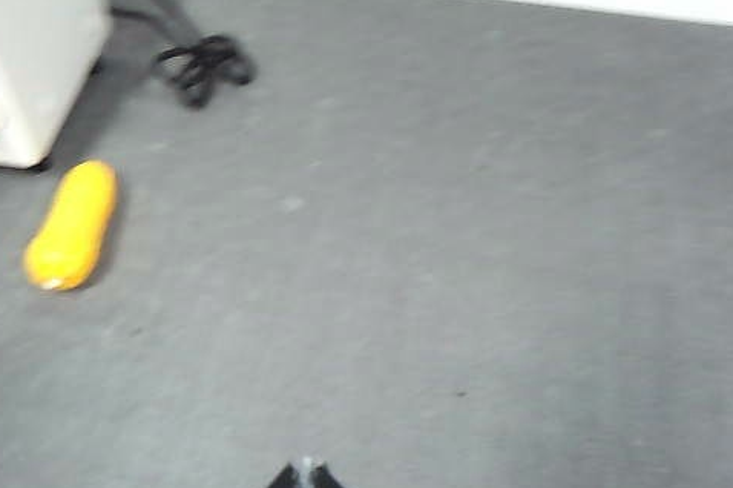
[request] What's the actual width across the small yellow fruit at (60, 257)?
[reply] 4.5 centimeters
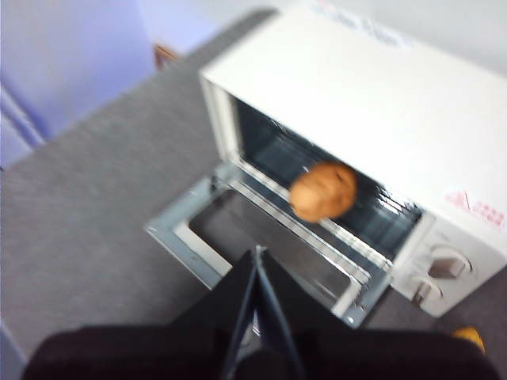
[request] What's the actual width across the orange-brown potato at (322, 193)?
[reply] 7.8 centimeters
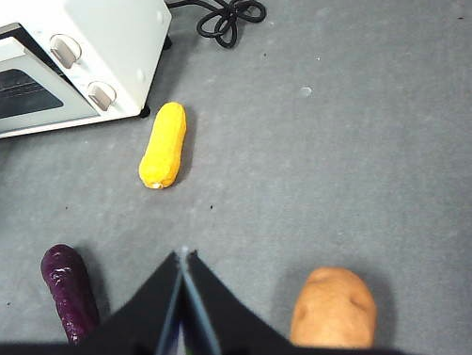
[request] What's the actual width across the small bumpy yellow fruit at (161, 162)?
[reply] 4.1 centimeters
